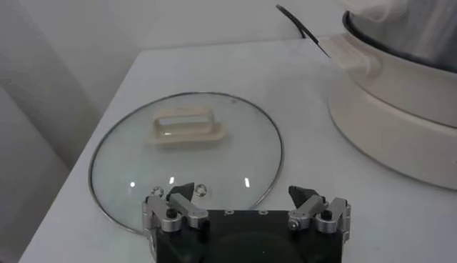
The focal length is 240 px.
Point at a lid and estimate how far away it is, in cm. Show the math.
Pixel: (202, 139)
Edges: (89, 179), (280, 136)
Apparent span = √((280 - 89)² + (179 - 136)²) = 196 px
True span ≈ 26.9 cm
Distance = focal length × true span / apparent span = 240 × 26.9 / 196 = 32.9 cm
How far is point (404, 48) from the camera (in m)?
0.226
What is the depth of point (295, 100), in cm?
41.9
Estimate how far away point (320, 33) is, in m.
0.634
